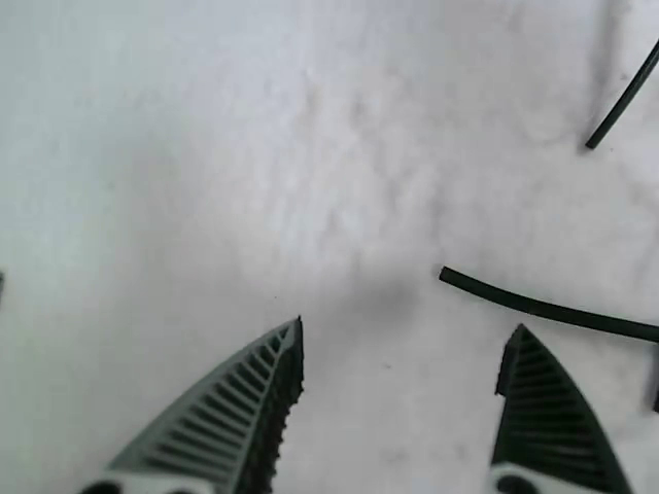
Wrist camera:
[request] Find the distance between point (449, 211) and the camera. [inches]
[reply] 6.3
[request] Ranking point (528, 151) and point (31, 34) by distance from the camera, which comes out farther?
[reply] point (31, 34)
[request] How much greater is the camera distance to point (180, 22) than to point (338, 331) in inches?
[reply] 1.1
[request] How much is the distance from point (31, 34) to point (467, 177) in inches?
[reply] 7.3
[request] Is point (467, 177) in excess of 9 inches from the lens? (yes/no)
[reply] no
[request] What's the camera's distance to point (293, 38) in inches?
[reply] 7.1
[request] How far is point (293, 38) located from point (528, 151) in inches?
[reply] 3.8
